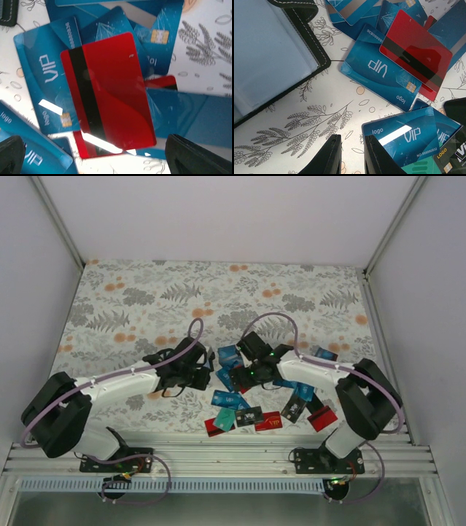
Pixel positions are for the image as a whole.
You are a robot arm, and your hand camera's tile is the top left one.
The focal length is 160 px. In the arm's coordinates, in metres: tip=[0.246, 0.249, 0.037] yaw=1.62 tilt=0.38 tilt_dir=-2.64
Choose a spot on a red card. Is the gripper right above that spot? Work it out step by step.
Red card: at (107, 90)
Where the gripper would land: (102, 128)
Gap right in the picture ≈ 0.003 m
Gap up in the picture ≈ 0.030 m
Picture right, in the arm's axes = (cos(yaw), sin(yaw)) = (cos(1.62), sin(1.62)) = (-0.049, 0.999)
Picture up, in the arm's axes = (-sin(yaw), cos(yaw)) = (-0.999, -0.049)
Move = gap right · picture right + gap up · picture up = 0.003 · (-0.049, 0.999) + 0.030 · (-0.999, -0.049) = (-0.030, 0.002) m
New position = tip + move = (0.246, 0.249) + (-0.030, 0.002) = (0.216, 0.251) m
Distance to move = √((-0.030)² + 0.002²) = 0.030 m
Lined up (within 0.02 m)? 0.030 ≥ 0.02, so no
